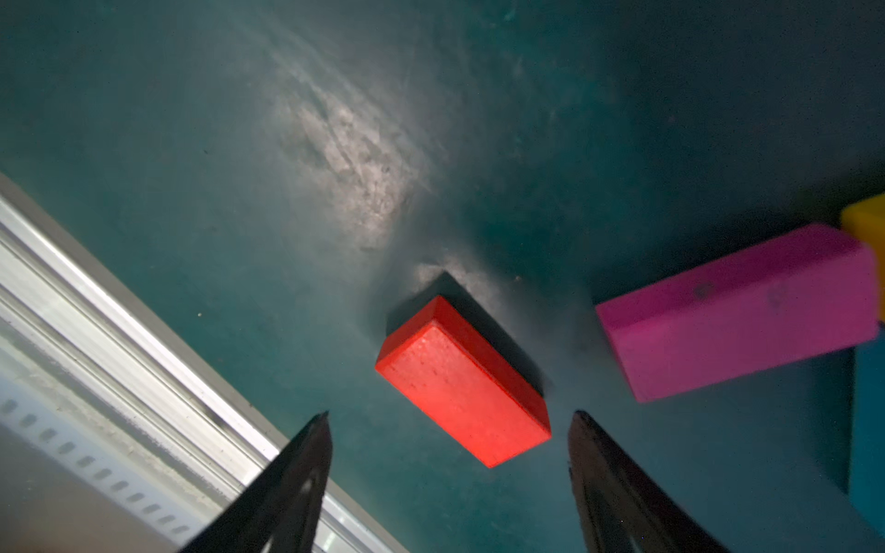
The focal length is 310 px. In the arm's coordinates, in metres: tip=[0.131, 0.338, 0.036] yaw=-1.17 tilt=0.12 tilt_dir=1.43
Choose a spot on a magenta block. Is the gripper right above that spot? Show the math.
Magenta block: pixel (781, 302)
Going straight down, the gripper lands at: (447, 403)
Error right in the picture ≈ 0.089 m
Error up in the picture ≈ 0.044 m
Picture right, in the arm's axes = (cos(yaw), sin(yaw)) = (cos(-1.17), sin(-1.17)) = (0.390, -0.921)
Picture up, in the arm's axes = (-sin(yaw), cos(yaw)) = (0.921, 0.390)
Move = error right × picture right + error up × picture up = 0.089 × (0.390, -0.921) + 0.044 × (0.921, 0.390) = (0.075, -0.065) m
Target = tip + move = (0.131, 0.338) + (0.075, -0.065) = (0.206, 0.273) m
Distance to move = √(0.075² + (-0.065)²) = 0.099 m
Lined up (within 0.02 m)? 0.099 ≥ 0.02, so no
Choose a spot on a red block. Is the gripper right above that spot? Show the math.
Red block: pixel (440, 363)
Going straight down, the gripper lands at: (447, 403)
Error right in the picture ≈ -0.003 m
Error up in the picture ≈ 0.016 m
Picture right, in the arm's axes = (cos(yaw), sin(yaw)) = (cos(-1.17), sin(-1.17)) = (0.390, -0.921)
Picture up, in the arm's axes = (-sin(yaw), cos(yaw)) = (0.921, 0.390)
Move = error right × picture right + error up × picture up = -0.003 × (0.390, -0.921) + 0.016 × (0.921, 0.390) = (0.014, 0.009) m
Target = tip + move = (0.131, 0.338) + (0.014, 0.009) = (0.145, 0.347) m
Distance to move = √(0.014² + 0.009²) = 0.017 m
Lined up (within 0.02 m)? 0.017 < 0.02, so yes
